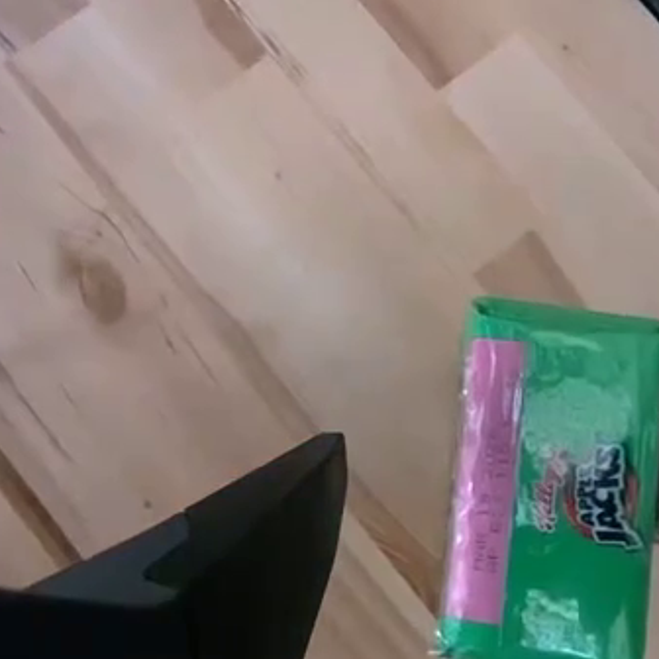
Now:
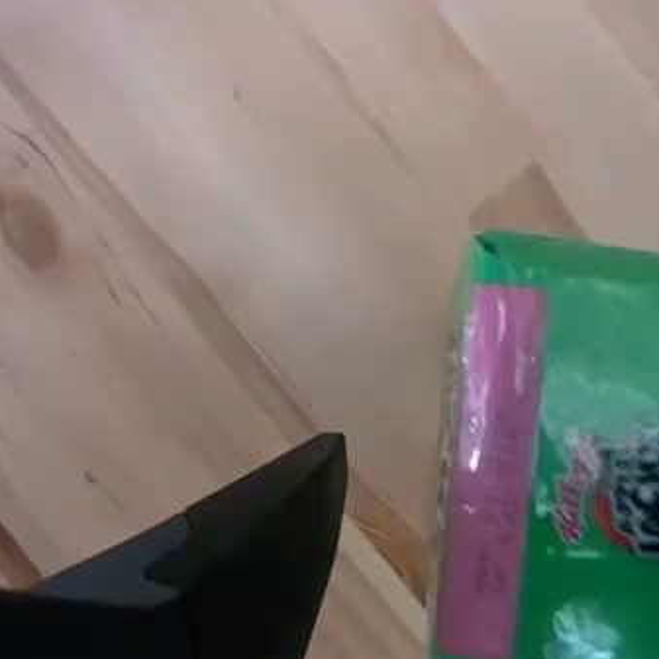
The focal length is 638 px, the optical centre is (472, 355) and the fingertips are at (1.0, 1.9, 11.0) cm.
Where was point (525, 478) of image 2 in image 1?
[510, 482]
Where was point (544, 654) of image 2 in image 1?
[523, 619]
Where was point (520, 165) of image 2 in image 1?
[519, 233]
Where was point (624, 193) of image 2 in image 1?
[610, 254]
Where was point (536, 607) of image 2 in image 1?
[519, 580]
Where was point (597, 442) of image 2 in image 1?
[564, 455]
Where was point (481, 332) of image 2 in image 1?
[477, 373]
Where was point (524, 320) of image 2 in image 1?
[509, 365]
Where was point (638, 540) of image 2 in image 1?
[596, 529]
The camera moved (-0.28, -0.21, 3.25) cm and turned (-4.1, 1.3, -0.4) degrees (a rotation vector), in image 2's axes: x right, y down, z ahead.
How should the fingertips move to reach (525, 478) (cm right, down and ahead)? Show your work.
Same point in image 1: (510, 482)
Lens distortion: small
Without the rotation = (510, 482) rotated by (4.1, -1.3, 0.4) degrees = (494, 435)
Disparity in y = 435 − 478 = -43 px
Pixels from centre = 435 − 355 = 80 px
Depth = (focal length × move down − pixels from centre × move ahead) ÷ disparity = (638 × (-0.21) − 80 × 3.25) ÷ (-43) = (-133.98 − 260) ÷ (-43) = -393.98 ÷ (-43) = 9.2 cm
Right of the camera = (x − centre x) × depth ÷ focal length = (525 − 472) × 9.2 ÷ 638 = 0.8 cm
Down from the camera = (y − centre y) × depth ÷ focal length = (478 − 355) × 9.2 ÷ 638 = 1.8 cm
Offset = (right, down, depth) − fingertips = (0.8, 1.8, 9.2) − (1.0, 1.9, 11.0) = (-0.2, -0.1, -1.8) cm
Between the fingers? yes
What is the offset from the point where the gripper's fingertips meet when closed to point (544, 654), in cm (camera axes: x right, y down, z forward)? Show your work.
Same point in image 1: (523, 619)
Lens distortion: small
Without the rotation = (523, 619) rotated by (4.1, -1.3, 0.4) degrees = (506, 567)
Disparity in y = 567 − 654 = -87 px
Pixels from centre = 567 − 355 = 212 px
Depth = (focal length × move down − pixels from centre × move ahead) ÷ disparity = (638 × (-0.21) − 212 × 3.25) ÷ (-87) = (-133.98 − 689) ÷ (-87) = -822.98 ÷ (-87) = 9.5 cm
Right of the camera = (x − centre x) × depth ÷ focal length = (544 − 472) × 9.5 ÷ 638 = 1.1 cm
Down from the camera = (y − centre y) × depth ÷ focal length = (654 − 355) × 9.5 ÷ 638 = 4.5 cm
Offset = (right, down, depth) − fingertips = (1.1, 4.5, 9.5) − (1.0, 1.9, 11.0) = (0.1, 2.6, -1.5) cm
Between the fingers? no
